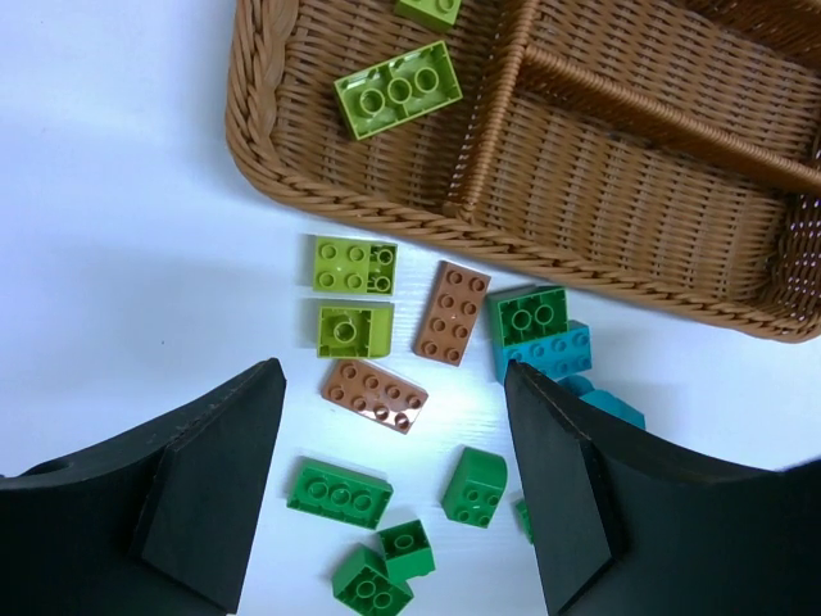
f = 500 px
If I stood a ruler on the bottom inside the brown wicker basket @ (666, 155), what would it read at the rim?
0.057 meters.

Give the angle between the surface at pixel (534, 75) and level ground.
88°.

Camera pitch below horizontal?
72°.

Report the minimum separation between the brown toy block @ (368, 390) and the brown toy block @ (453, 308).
0.019 meters.

